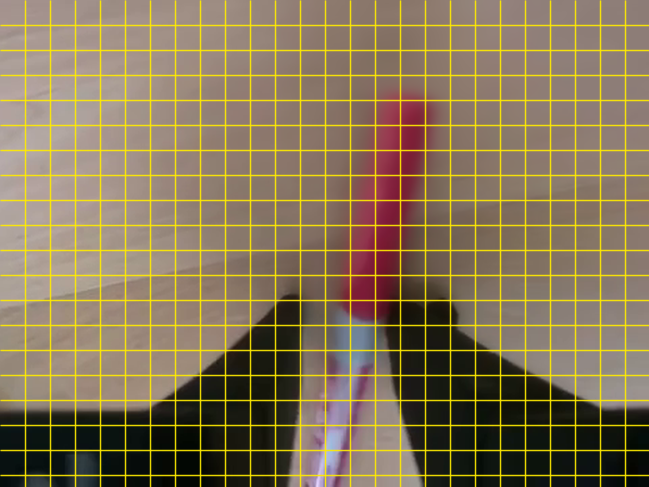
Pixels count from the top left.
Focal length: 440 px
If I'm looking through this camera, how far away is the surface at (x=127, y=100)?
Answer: 7.6cm.
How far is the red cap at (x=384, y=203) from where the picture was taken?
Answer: 8.2cm from the camera.
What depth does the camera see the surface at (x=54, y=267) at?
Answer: I'd estimate 9.0cm.
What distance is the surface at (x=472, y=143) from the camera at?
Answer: 7.7cm from the camera.
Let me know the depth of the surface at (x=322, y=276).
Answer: Maybe 8.8cm.
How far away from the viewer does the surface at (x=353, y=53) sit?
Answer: The surface at (x=353, y=53) sits about 7.3cm away.
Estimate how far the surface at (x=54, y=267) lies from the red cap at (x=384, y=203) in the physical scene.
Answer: 7.0cm or so.
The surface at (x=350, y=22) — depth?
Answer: It's 7.1cm away.
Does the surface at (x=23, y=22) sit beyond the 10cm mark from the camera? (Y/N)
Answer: N.
